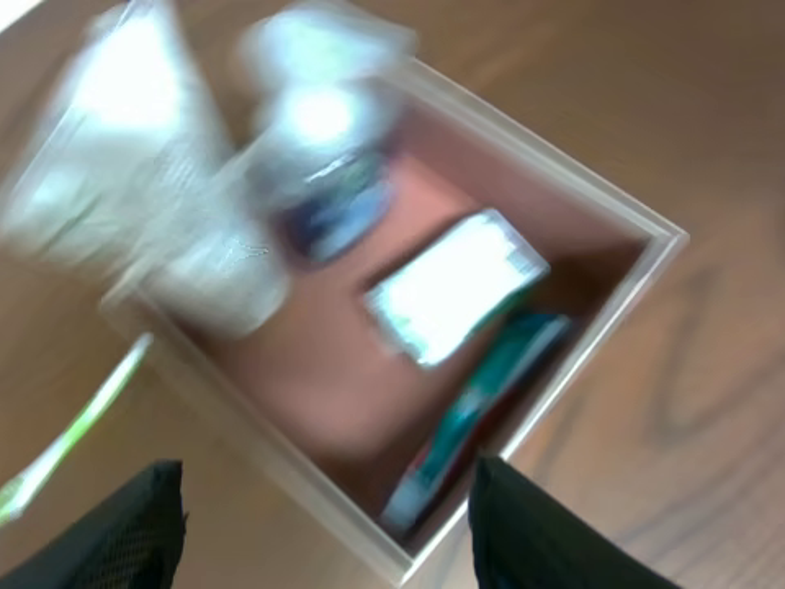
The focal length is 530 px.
left/right distance from the fingertips to the box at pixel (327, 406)
In centimetres, please. Answer in JSON. Positive means right.

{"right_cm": 0.8}

What is the forward (approach-axis) distance from the jaw tips to the box (centimetres)? Answer in JSON.

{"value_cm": 18.9}

